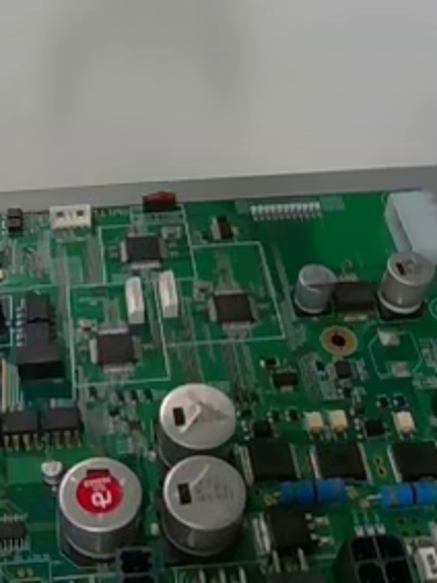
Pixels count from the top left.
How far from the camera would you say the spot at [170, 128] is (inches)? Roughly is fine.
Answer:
21
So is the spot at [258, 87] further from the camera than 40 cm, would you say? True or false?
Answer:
True.
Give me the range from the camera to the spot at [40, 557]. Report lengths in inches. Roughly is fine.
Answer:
7
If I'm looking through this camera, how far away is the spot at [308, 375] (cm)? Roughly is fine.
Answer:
21
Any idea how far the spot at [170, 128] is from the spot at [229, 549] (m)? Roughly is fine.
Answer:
0.40
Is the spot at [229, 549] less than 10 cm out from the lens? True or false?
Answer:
False.
